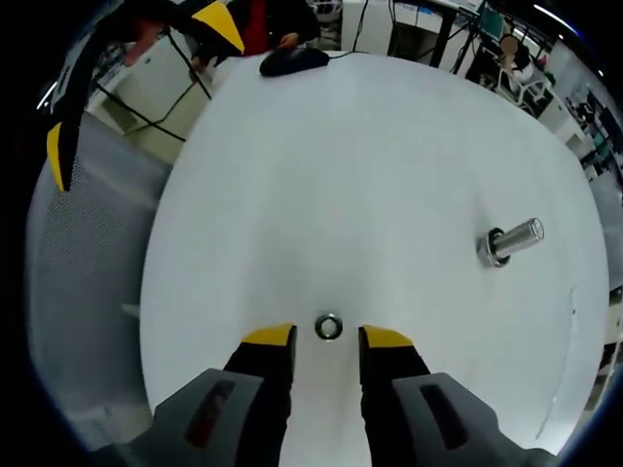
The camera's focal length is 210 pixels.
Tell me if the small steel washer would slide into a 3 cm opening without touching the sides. yes
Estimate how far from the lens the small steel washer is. Somewhere near 13.1 cm.
